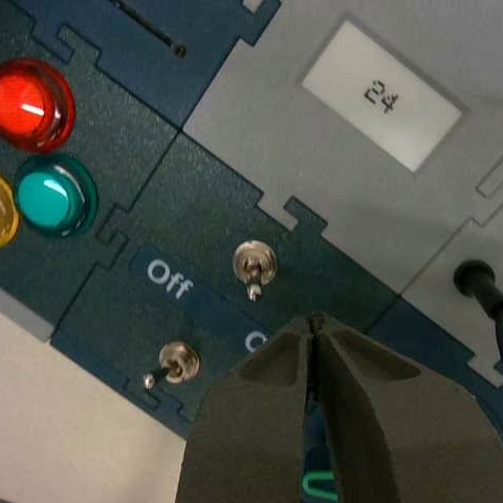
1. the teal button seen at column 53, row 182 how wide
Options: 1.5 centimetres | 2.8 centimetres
2.8 centimetres
